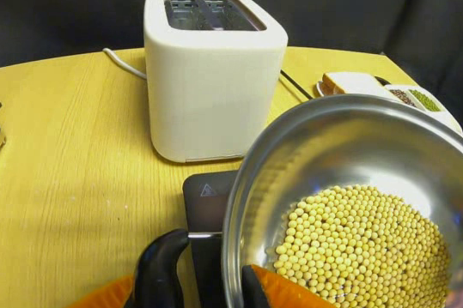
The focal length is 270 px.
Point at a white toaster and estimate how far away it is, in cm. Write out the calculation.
Pixel: (211, 78)
Endpoints: (145, 74), (280, 74)
Span in the image = 280 - 145 = 135 px
True span ≈ 11.7 cm
Depth = focal length * true span / span in the image = 270 * 11.7 / 135 = 23.4 cm
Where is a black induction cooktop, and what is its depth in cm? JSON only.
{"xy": [205, 198], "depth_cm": 21.6}
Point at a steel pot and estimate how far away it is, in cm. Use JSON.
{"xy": [353, 142], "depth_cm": 20.5}
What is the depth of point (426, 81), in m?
0.676
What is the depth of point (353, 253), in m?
0.165
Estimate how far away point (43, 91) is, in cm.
41.0
